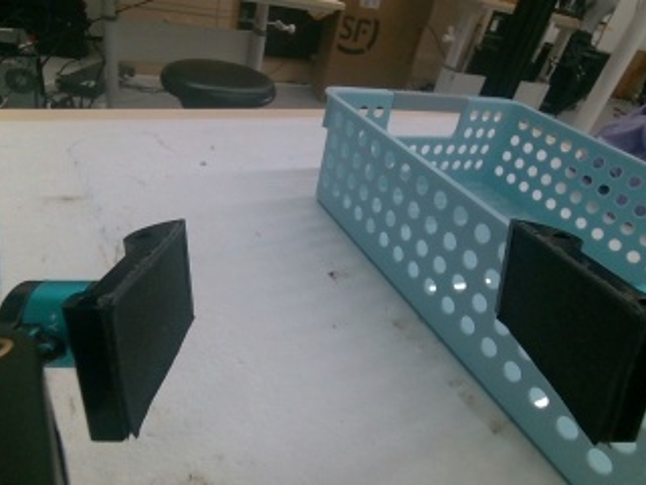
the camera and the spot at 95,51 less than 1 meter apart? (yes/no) no
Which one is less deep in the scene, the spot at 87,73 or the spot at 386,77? the spot at 87,73
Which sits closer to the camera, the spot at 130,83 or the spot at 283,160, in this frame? the spot at 283,160
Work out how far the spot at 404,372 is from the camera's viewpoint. around 0.22 meters
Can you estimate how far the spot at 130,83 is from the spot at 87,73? around 0.20 meters
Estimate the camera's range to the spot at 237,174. around 0.35 meters
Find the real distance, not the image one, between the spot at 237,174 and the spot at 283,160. around 0.05 meters
